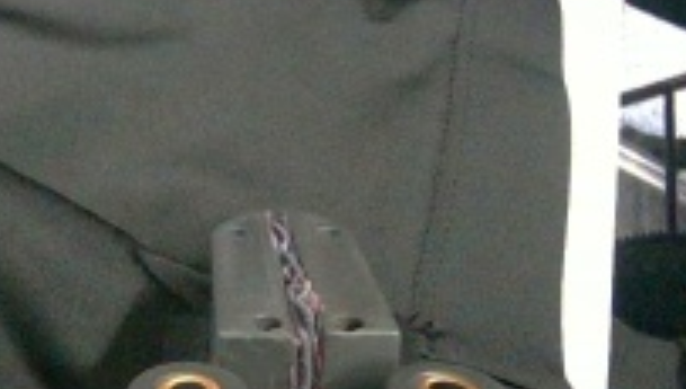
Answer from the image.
> Find which of the point at x=677, y=140 and the point at x=201, y=255 lies farther from the camera.
the point at x=677, y=140
> Can you tell how far the point at x=1, y=299 is from the camera? Measure in cm.
11.4 cm
> whether the point at x=184, y=214 is farther from the viewer than the point at x=478, y=235
(yes/no)
no
> What depth would a depth sensor at the camera report for the point at x=674, y=333? Measure in cm.
27.7 cm
> I need to know: is the point at x=299, y=18 over 13 cm from the camera? (yes/no)
yes
> Distance from the point at x=201, y=255 to the point at x=674, y=333? Measure in cm.
19.8 cm
